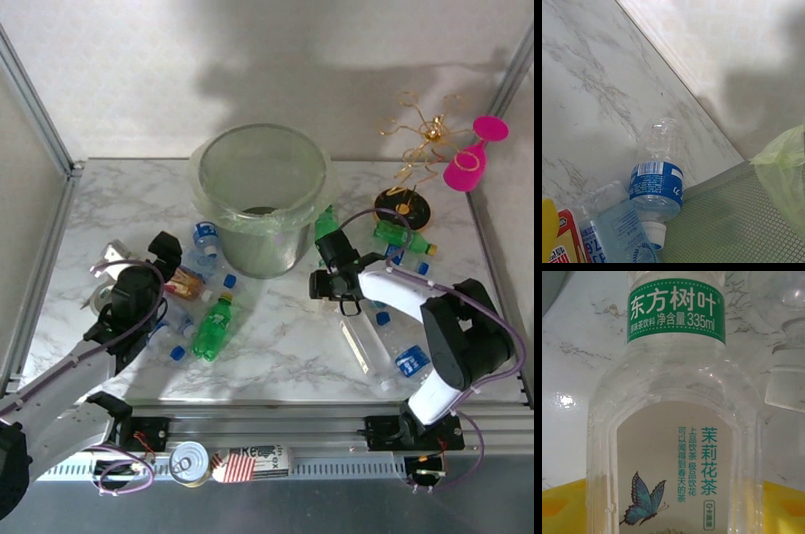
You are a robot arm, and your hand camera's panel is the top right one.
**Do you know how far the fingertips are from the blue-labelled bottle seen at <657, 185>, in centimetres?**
Roughly 18.8 centimetres

